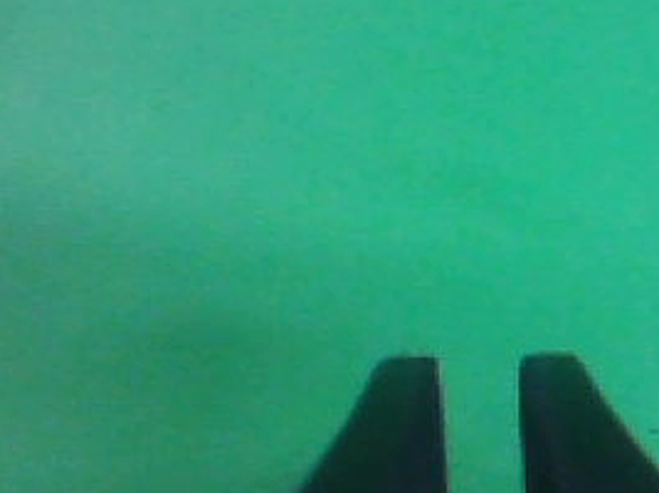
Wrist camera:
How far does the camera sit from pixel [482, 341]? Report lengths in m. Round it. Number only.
0.26
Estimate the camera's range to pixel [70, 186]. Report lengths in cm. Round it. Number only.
23
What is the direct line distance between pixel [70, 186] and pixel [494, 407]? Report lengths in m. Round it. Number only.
0.10
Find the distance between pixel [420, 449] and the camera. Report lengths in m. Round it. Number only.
0.10
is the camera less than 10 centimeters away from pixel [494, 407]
No
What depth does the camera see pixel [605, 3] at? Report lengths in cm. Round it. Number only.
25
